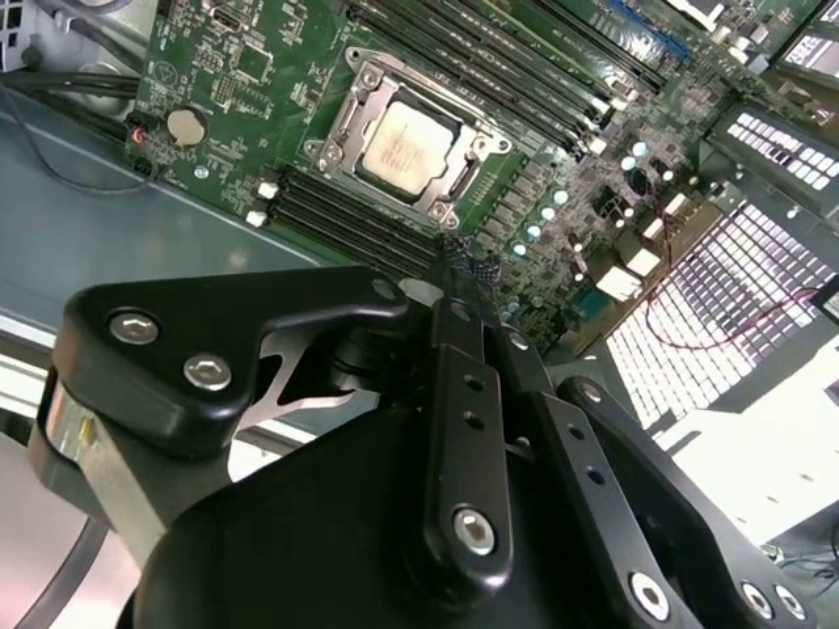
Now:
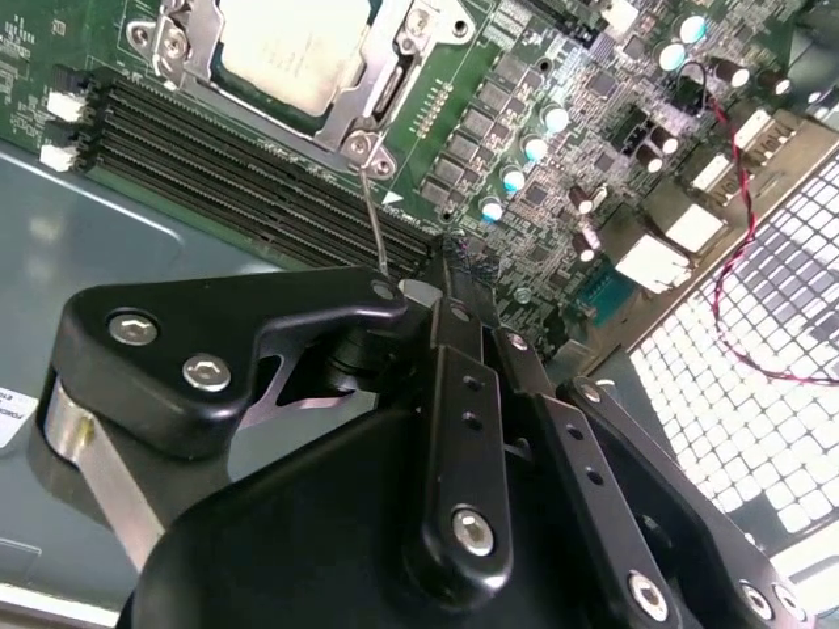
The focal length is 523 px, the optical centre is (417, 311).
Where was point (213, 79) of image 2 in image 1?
[354, 172]
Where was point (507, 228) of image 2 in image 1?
[528, 259]
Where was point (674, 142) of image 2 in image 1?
[631, 210]
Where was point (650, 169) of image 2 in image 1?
[617, 225]
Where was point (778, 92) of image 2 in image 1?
[690, 183]
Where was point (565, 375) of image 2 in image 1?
[566, 357]
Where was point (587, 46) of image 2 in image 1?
[578, 160]
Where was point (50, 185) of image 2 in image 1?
[245, 234]
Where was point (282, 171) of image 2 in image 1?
[389, 224]
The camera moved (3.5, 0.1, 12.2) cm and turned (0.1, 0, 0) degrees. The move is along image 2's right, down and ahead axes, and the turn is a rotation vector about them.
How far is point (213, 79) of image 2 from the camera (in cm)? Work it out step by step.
Match in image 1: (354, 172)
Lens distortion: small
Without the rotation = (354, 172) rotated by (-0.1, 0, 0) degrees = (354, 173)
Parallax in x = 354 - 213 = 141 px
Pixels from centre = 354 - 417 = -63 px
Depth = (focal length · move right - pixels from centre · move ahead) / parallax = (523 · 3.5 - (-63) · 12.2) / 141 = (1830.5 - (-768.6)) / 141 = 2599.1 / 141 = 18.4 cm
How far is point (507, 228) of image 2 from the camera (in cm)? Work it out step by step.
Match in image 1: (528, 259)
Lens distortion: small
Without the rotation = (528, 259) rotated by (-0.1, 0, 0) degrees = (528, 260)
Parallax in y = 260 - 228 = 32 px
Pixels from centre = 260 - 311 = -51 px
Depth = (focal length · move down - pixels from centre · move ahead) / parallax = (523 · 0.1 - (-51) · 12.2) / 32 = (52.3 - (-622.2)) / 32 = 674.5 / 32 = 21.1 cm
